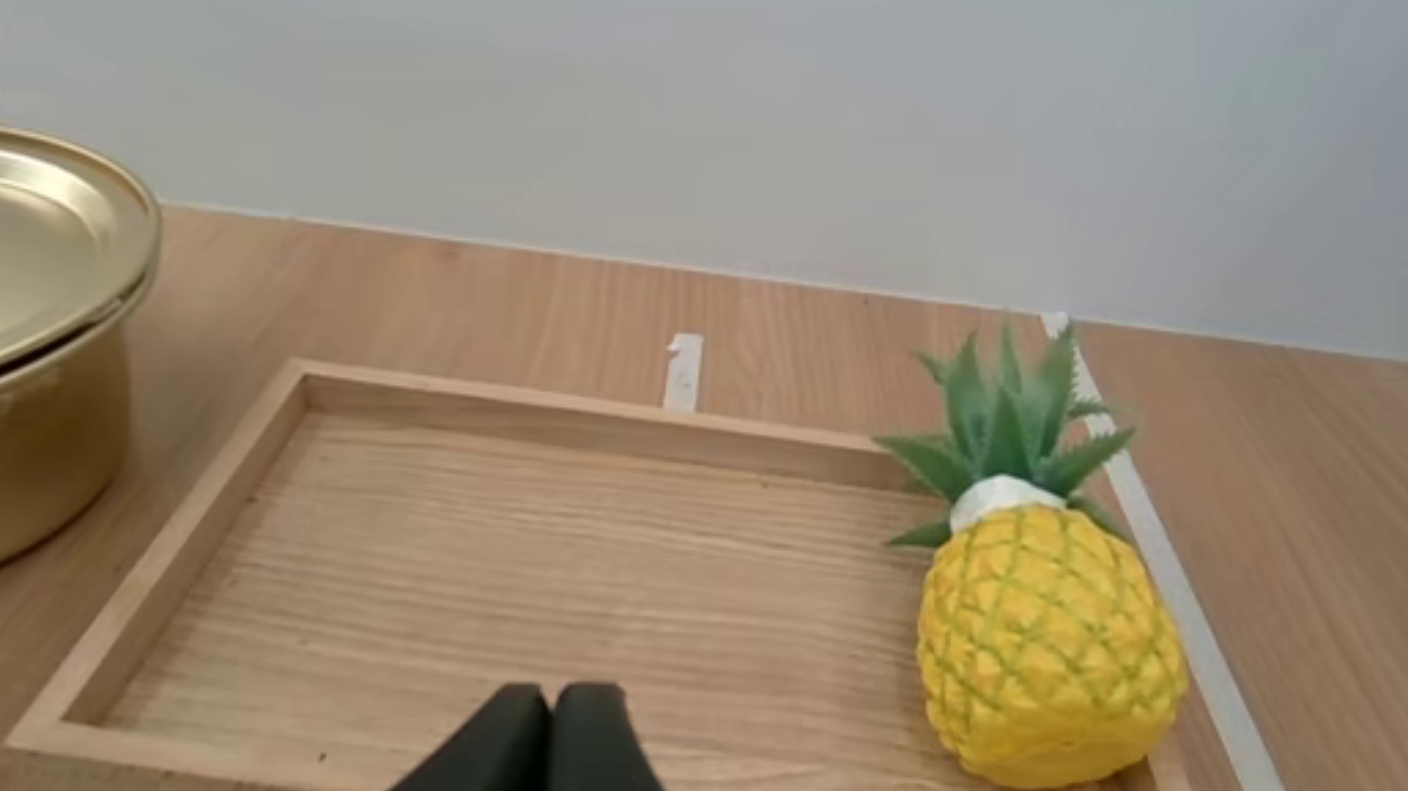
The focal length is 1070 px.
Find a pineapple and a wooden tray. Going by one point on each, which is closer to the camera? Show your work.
Pineapple: at (1050, 652), depth ≈ 22.6 cm
Wooden tray: at (401, 546), depth ≈ 30.5 cm
Depths: 22.6 < 30.5
Closer to the camera: pineapple
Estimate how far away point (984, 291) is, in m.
0.480
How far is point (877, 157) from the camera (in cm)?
44.8
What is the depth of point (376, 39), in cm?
43.3
